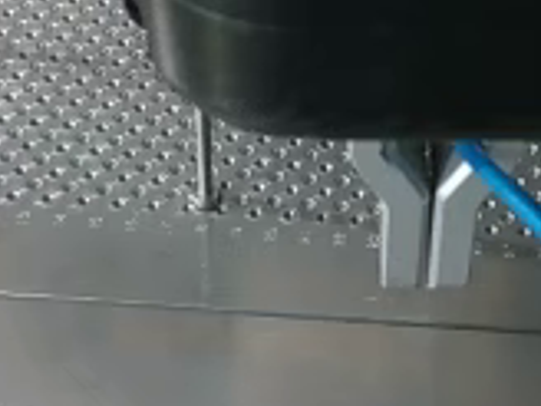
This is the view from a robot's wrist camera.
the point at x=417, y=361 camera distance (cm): 52.8
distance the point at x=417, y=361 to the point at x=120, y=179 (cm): 20.9
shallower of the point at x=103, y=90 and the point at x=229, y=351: point at x=229, y=351
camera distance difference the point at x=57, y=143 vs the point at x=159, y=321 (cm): 8.4
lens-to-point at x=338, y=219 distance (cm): 59.0
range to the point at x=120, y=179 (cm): 60.7
